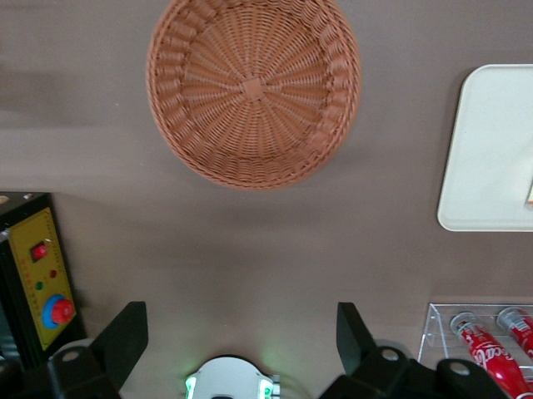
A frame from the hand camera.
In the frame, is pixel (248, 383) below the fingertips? Yes.
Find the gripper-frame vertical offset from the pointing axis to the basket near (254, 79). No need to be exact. Up by 0.18 meters.
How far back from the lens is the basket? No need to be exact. 0.48 meters.
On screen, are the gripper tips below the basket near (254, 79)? Yes.
